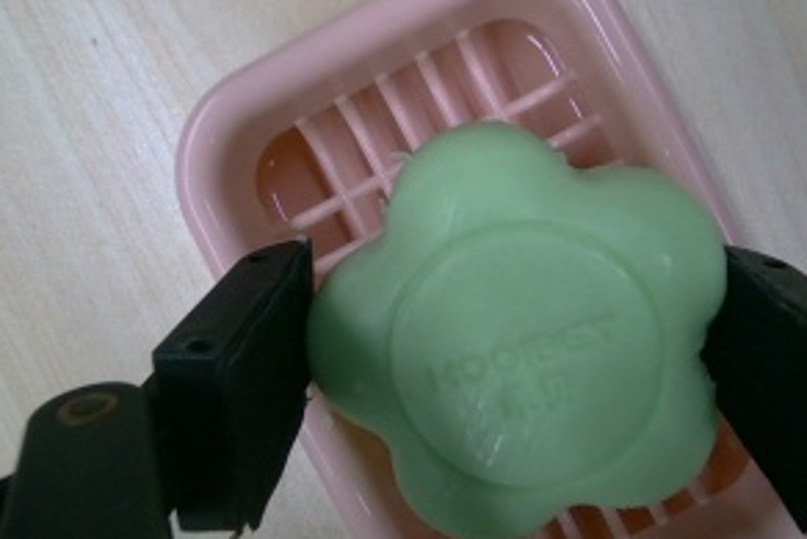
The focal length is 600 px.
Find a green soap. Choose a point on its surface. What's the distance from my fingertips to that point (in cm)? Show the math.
Where the fingertips would meet: pixel (494, 269), depth ≈ 11.2 cm
Green soap: pixel (509, 322), depth ≈ 7.0 cm
Forward = object depth − fingertip depth = 7.0 − 11.2 = -4.2 cm
Right of the fingertips ≈ -0.2 cm
Down from the fingertips ≈ 0.4 cm
Total distance = √(forward² + right² + down²) = √((-4.2)² + (-0.2)² + 0.4²) = 4.2 cm
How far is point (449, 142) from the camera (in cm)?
7.5
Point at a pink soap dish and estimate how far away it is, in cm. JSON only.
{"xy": [498, 40], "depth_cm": 11.4}
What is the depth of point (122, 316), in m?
0.14
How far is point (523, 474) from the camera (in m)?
0.07
